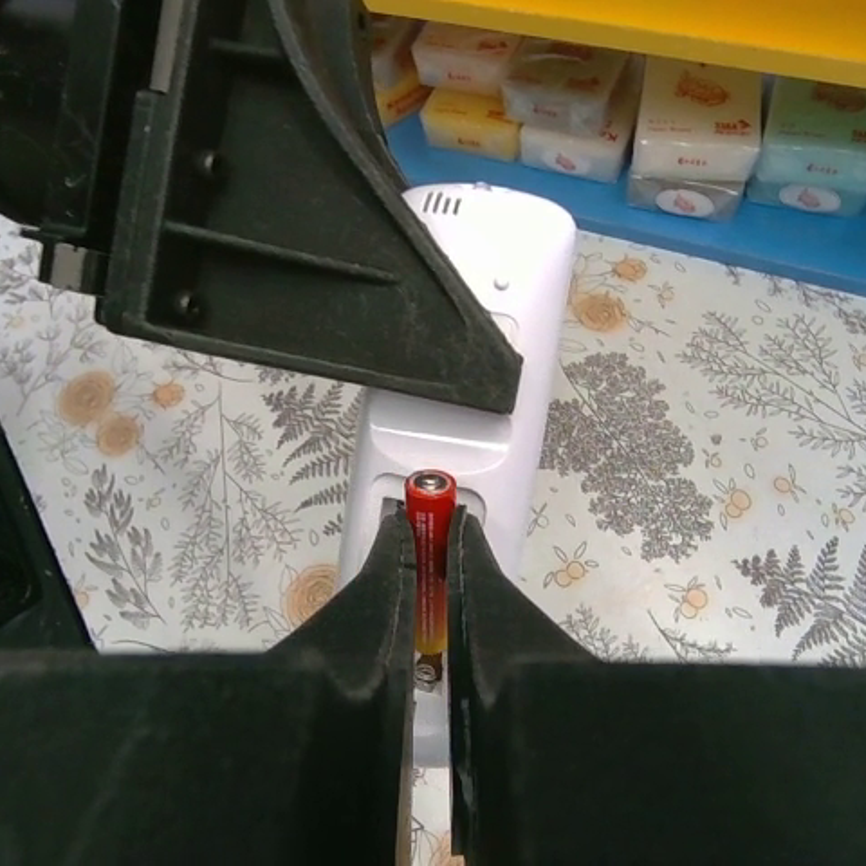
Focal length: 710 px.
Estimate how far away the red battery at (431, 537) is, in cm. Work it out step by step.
Real span ≈ 3.7 cm
Edges: (431, 469), (431, 654)
Span in the image = 654 - 469 = 185 px
Depth = focal length × real span / span in the image = 710 × 3.7 / 185 = 14.2 cm
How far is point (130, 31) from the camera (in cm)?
14.2
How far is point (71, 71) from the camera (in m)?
0.141
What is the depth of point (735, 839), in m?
0.029
